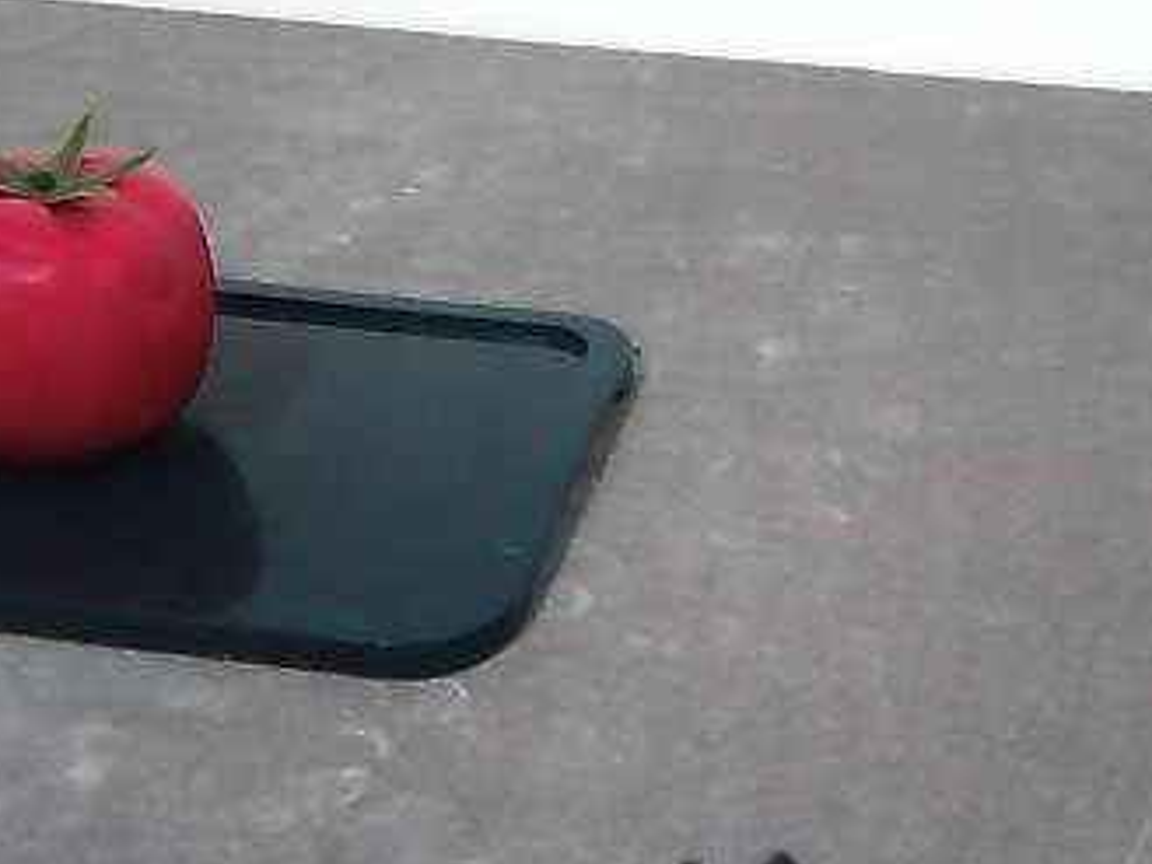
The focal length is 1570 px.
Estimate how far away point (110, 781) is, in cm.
29.7
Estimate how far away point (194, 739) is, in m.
0.308
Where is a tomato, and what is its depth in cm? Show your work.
Location: (26, 295)
Endpoints: (6, 154), (55, 459)
Size in the image = √((55 − 6)² + (459 − 154)²) = 309 px
Actual size ≈ 7.0 cm
Distance from the camera = focal length × actual size ÷ size in the image = 1570 × 7.0 ÷ 309 = 35.6 cm
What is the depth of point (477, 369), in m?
0.435
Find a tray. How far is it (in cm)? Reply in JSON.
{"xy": [362, 494], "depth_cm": 37.8}
